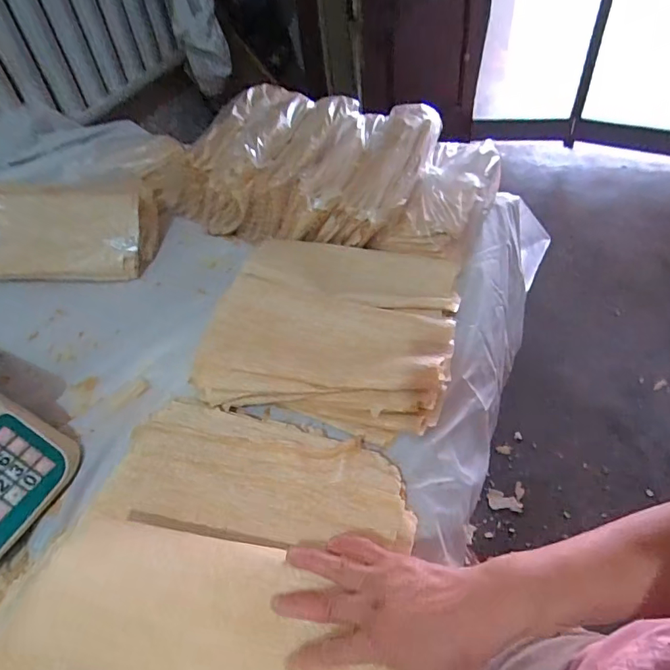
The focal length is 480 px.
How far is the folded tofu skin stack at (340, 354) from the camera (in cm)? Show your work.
Opposite edges: (210, 321), (450, 377)
Actual span ≈ 32.0 cm
Span in pixels = √((450 − 210)² + (377 − 321)²) = 246 px
Distance = focal length × actual span ÷ span in pixels = 480 × 32.0 ÷ 246 = 62.4 cm
